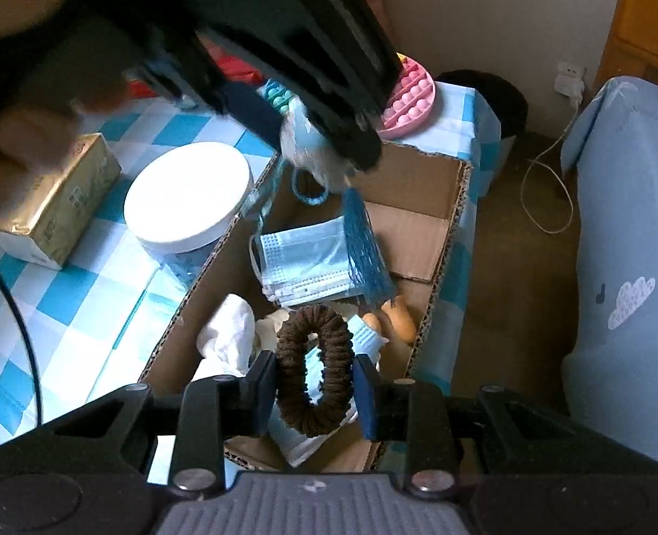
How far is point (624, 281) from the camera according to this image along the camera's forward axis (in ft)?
1.744

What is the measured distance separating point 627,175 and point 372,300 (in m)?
0.636

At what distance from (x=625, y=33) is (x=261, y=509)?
1010mm

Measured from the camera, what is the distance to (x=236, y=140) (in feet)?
1.298

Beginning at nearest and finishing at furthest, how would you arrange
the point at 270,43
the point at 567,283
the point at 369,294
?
the point at 270,43, the point at 369,294, the point at 567,283

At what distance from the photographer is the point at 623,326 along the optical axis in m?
0.498

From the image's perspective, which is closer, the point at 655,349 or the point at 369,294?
the point at 369,294

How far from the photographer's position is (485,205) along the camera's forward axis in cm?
103.1

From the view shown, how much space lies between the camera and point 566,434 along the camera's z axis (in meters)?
0.073

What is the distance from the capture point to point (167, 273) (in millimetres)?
291

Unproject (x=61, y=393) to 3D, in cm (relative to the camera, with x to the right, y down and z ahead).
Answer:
(-20.9, 9.9, 25.6)

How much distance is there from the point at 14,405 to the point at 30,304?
10.1 centimetres

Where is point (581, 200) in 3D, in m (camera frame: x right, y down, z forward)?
(0.579, -0.153, 0.785)

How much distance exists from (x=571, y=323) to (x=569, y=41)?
72.9cm

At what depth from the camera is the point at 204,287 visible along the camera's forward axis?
23.0 centimetres

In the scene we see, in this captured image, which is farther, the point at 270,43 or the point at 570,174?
the point at 570,174

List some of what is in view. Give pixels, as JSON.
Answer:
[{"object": "cardboard box", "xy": [443, 201]}, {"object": "brown scrunchie", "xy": [313, 369]}]

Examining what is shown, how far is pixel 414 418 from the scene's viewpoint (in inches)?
3.37
